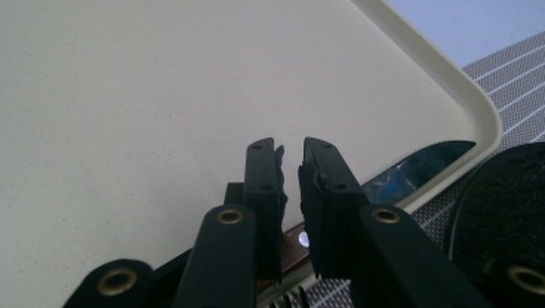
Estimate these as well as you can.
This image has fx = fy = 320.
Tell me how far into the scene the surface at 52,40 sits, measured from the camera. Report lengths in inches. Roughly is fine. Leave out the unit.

6

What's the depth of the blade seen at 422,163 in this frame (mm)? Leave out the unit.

161

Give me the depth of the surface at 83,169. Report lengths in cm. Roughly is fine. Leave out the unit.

13

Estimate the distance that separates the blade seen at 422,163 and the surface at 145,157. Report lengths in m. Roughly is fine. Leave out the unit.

0.13

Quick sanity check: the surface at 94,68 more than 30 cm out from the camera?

No.

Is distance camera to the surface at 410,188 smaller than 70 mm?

No.

